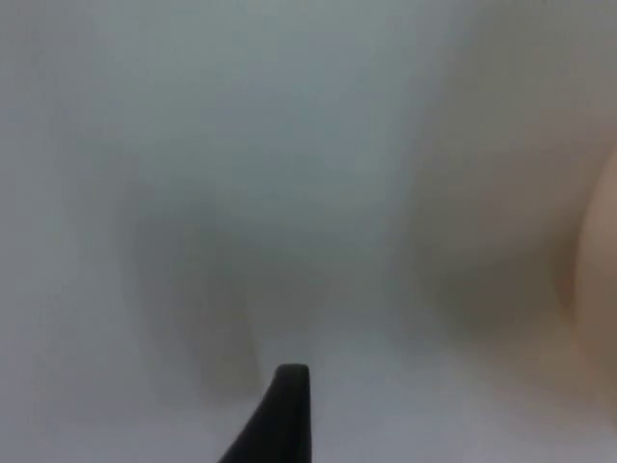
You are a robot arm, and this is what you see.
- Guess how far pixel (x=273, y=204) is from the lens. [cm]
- 12.6 cm
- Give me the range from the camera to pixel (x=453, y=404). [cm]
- 15.3 cm
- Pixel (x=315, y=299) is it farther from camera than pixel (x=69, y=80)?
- Yes
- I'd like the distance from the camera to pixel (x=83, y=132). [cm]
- 10.8 cm
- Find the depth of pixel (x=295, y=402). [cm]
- 9.9 cm
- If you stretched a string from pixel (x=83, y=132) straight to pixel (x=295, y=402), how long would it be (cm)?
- 6.1 cm
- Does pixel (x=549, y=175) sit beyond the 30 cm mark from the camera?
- No
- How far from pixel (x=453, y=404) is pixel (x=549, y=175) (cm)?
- 6.2 cm
